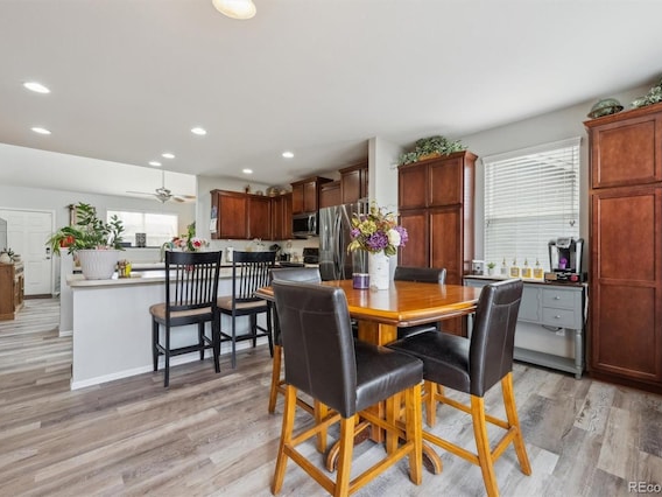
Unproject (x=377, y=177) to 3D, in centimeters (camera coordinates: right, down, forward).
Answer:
(55, -85, 380)

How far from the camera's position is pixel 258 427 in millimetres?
2012

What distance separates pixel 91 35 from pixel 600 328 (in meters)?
4.31

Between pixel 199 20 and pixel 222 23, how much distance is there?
12 cm

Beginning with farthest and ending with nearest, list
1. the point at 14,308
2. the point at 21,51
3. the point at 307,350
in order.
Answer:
the point at 14,308 → the point at 21,51 → the point at 307,350

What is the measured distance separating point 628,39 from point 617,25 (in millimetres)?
238

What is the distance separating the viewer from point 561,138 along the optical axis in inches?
122

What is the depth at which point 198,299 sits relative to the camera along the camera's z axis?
9.20 feet

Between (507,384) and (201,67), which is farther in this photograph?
(201,67)

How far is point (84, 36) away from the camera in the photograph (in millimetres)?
2001

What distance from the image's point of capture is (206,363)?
314cm

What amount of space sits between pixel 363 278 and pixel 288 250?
443 cm

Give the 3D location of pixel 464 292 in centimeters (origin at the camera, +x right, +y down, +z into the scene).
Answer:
(80, 26, 190)

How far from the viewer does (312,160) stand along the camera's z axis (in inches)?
188

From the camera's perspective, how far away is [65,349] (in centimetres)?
356

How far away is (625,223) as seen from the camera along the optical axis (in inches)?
99.6

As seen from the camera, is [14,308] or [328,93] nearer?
[328,93]

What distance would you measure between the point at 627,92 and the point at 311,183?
155 inches

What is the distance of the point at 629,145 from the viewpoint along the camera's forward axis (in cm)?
251

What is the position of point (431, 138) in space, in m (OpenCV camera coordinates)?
(1.21, -1.32, 3.80)

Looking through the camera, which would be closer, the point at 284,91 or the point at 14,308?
the point at 284,91

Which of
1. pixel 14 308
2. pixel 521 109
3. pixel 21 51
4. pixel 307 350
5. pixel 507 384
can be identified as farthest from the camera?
pixel 14 308

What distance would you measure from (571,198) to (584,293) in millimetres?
941
